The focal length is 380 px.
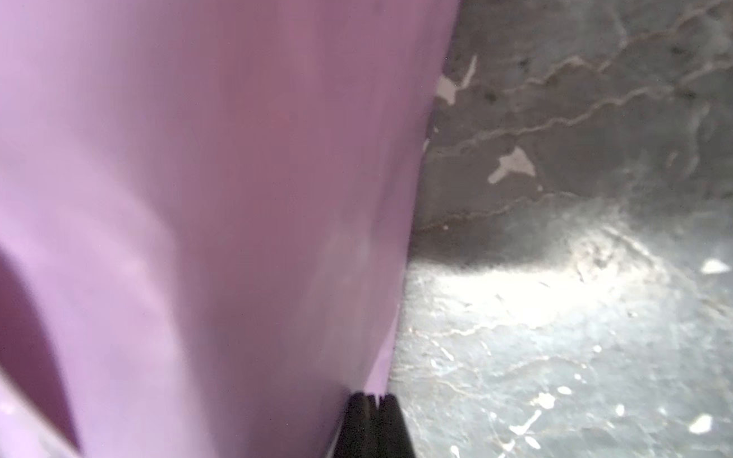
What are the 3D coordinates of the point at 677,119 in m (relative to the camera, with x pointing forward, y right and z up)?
(0.071, 0.061, 0.020)

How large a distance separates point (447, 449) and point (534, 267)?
0.09 meters

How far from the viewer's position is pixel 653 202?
8.0 centimetres

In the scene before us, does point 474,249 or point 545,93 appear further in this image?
point 474,249

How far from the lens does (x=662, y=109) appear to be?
0.233ft

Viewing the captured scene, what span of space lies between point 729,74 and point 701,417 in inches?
3.21

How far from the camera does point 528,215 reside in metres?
0.09

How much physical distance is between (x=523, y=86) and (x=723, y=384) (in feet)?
0.27

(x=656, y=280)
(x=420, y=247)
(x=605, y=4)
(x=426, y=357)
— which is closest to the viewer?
(x=605, y=4)

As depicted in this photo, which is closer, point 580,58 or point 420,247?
point 580,58

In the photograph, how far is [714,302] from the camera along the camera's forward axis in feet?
0.28

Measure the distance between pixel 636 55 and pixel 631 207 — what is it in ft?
0.10

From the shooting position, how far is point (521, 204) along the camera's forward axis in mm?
93

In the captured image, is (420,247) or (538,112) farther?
(420,247)

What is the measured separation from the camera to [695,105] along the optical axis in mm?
68

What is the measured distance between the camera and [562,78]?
0.248 ft

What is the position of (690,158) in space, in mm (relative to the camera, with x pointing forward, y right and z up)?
(73, 65, 13)

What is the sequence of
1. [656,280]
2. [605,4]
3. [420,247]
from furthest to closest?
[420,247]
[656,280]
[605,4]

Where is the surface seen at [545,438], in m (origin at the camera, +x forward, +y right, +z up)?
(0.127, 0.058, -0.063)

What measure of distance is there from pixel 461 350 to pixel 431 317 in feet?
0.05

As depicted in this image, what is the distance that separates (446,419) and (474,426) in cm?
1.0

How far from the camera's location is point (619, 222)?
85 millimetres

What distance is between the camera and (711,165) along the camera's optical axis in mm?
72
